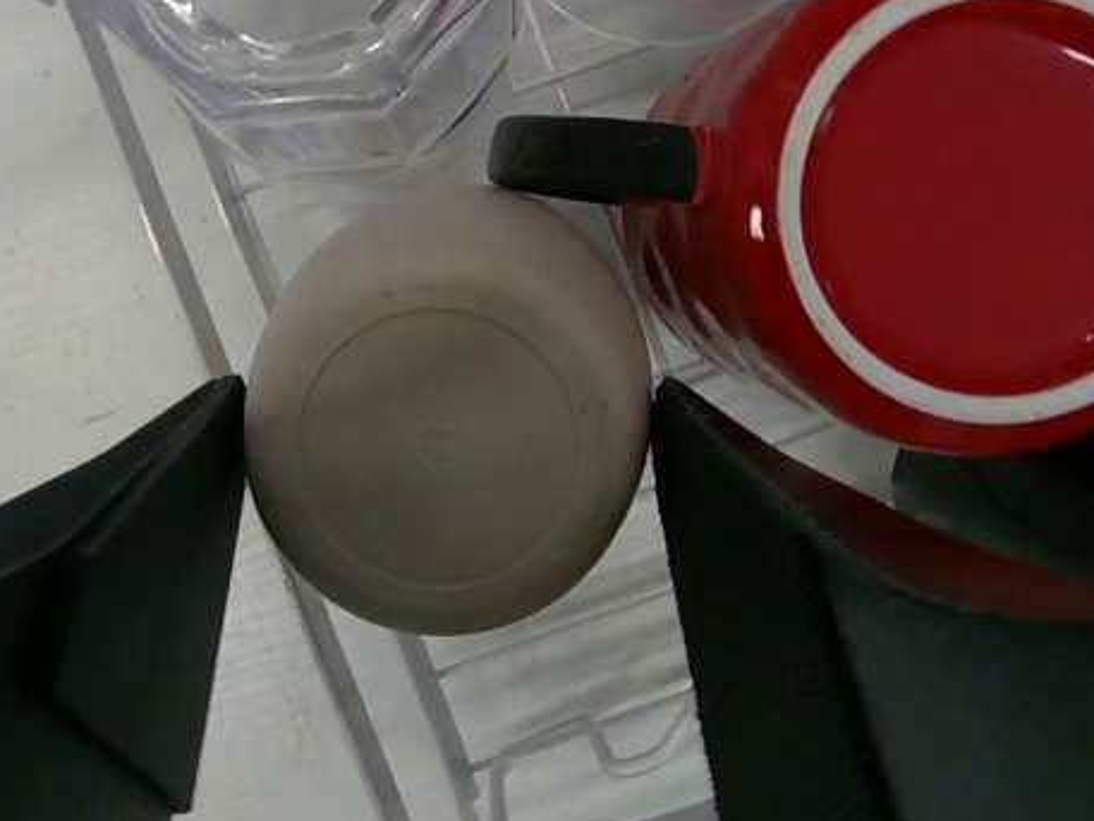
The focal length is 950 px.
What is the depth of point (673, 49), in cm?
26.9
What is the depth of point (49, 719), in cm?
7.7
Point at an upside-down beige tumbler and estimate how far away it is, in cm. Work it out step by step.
Position in the image: (448, 432)
Endpoints: (448, 190), (448, 635)
Span in pixels = 635 − 190 = 445 px
Actual span ≈ 6.5 cm
Distance from the camera = focal length × actual span ÷ span in pixels = 950 × 6.5 ÷ 445 = 13.9 cm
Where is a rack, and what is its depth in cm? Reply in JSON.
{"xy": [231, 219], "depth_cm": 27.4}
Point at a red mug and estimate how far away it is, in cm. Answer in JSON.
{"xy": [975, 190], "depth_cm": 14.2}
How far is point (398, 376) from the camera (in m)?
0.128
